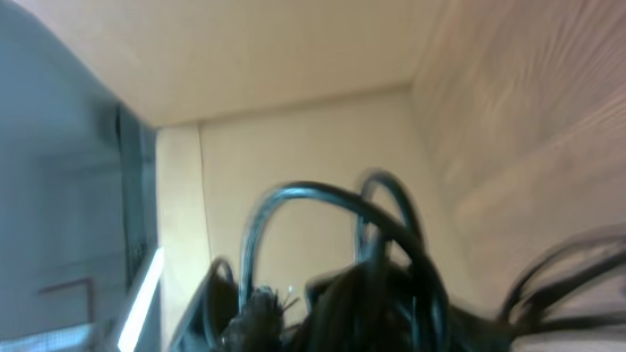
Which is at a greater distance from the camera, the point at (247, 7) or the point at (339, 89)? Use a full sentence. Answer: Of the point at (247, 7) and the point at (339, 89), the one with the larger depth is the point at (339, 89).
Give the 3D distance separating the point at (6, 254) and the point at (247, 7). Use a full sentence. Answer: Measured point to point, the point at (6, 254) and the point at (247, 7) are 268.6 cm apart.
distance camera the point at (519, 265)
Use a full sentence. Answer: The estimated depth of the point at (519, 265) from the camera is 70.0 cm.
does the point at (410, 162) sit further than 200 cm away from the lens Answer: no
